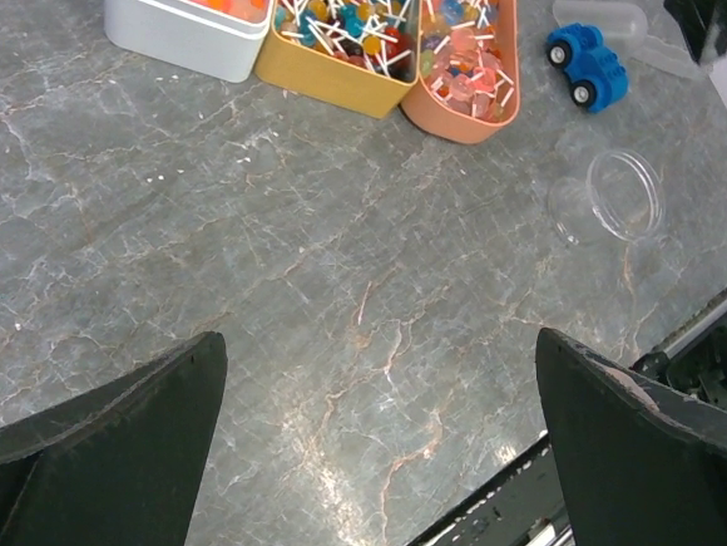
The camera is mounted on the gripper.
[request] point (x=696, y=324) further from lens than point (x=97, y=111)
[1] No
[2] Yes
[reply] [2] Yes
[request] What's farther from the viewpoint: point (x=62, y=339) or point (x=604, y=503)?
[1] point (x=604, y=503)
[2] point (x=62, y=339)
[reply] [2] point (x=62, y=339)
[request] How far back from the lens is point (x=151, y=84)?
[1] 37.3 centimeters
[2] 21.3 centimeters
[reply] [1] 37.3 centimeters
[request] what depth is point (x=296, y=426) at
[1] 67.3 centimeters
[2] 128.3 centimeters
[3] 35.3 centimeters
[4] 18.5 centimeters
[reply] [3] 35.3 centimeters
